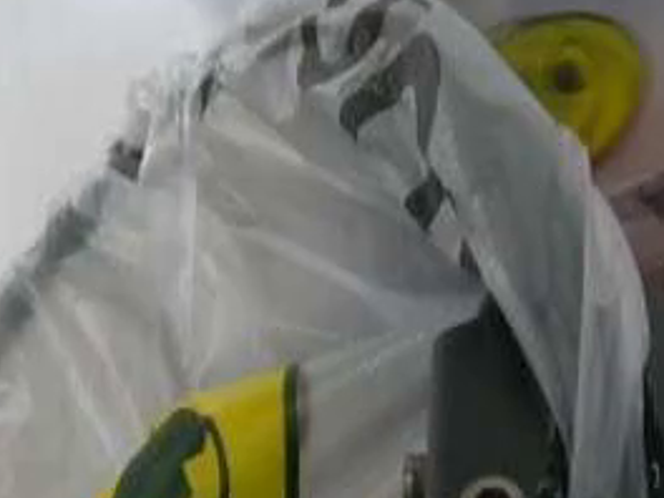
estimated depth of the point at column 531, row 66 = 0.40 m
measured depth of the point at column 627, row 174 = 0.38 m
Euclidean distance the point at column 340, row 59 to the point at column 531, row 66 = 0.28 m
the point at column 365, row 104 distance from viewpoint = 0.14 m
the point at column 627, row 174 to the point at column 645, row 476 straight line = 0.31 m
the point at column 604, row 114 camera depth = 0.38 m
